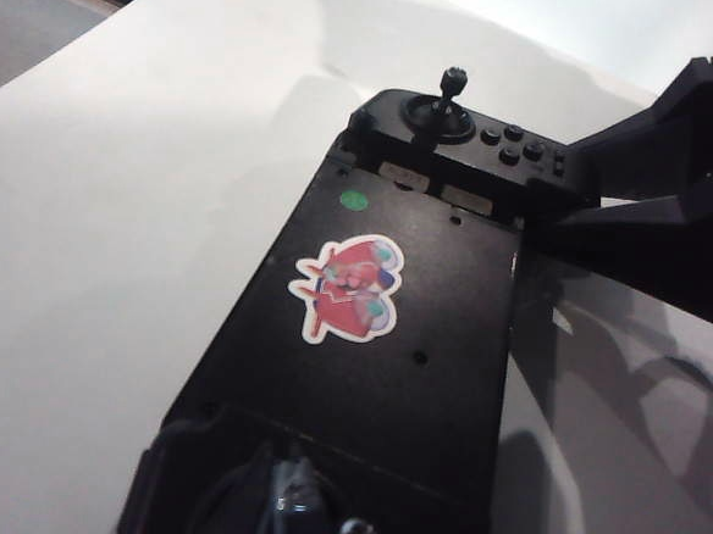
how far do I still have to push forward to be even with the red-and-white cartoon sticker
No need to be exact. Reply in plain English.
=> About 8 centimetres.
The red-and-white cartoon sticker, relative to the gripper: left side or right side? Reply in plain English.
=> Right, judging by the image.
